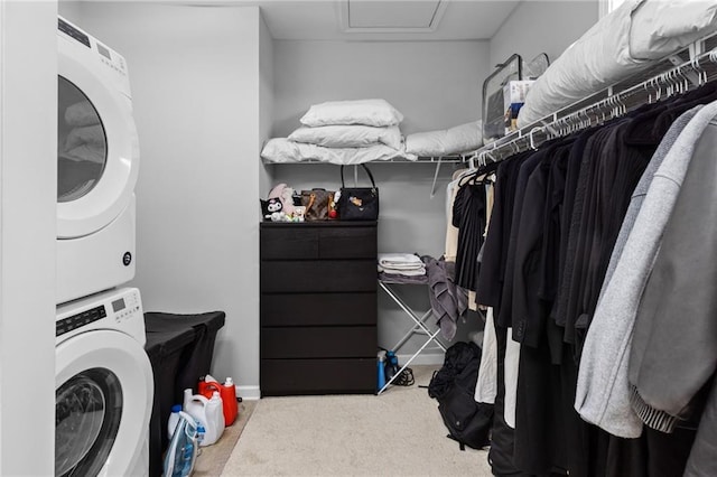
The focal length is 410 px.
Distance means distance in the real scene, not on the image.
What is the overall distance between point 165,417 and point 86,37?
1625 mm

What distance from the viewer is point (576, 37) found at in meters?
2.11

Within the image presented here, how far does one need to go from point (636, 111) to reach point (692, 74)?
0.14m

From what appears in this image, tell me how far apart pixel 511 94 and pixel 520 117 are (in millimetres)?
230

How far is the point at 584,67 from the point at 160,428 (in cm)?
215

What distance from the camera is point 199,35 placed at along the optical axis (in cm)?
275

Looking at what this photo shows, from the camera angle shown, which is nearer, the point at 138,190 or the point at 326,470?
the point at 326,470

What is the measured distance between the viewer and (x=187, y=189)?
2768 mm

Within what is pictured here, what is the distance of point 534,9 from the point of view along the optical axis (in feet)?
8.35

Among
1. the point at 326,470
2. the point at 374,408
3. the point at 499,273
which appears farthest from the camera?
the point at 374,408

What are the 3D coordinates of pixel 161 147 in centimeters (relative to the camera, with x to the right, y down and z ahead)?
(-131, -61, 276)

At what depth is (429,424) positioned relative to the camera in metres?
2.36

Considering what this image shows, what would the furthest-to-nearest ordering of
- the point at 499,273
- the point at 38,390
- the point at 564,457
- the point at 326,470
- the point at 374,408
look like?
the point at 374,408 > the point at 326,470 > the point at 499,273 > the point at 564,457 > the point at 38,390

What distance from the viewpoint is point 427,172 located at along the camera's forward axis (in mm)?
3320

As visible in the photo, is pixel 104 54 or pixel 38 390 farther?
pixel 104 54

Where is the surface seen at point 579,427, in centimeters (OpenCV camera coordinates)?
(61, 52, 115)

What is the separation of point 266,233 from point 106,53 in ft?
4.88

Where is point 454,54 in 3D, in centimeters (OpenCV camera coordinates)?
(77, -149, 334)

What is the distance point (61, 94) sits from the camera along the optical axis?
3.99 ft

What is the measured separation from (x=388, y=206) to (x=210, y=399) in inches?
74.2

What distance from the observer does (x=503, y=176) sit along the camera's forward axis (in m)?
1.64

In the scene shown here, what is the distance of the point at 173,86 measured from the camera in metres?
2.75

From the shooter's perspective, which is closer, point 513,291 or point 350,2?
point 513,291
